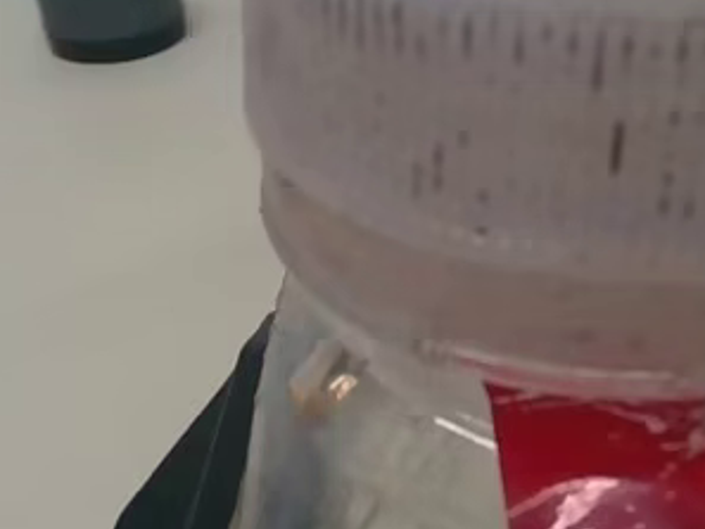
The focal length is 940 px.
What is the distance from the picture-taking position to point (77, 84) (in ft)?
1.434

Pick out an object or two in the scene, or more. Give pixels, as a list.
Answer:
- pale cap [623, 15]

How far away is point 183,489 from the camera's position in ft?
0.244

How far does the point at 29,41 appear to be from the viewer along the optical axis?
0.483 m

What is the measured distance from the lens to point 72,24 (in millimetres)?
437

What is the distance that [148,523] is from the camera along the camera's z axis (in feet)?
0.237
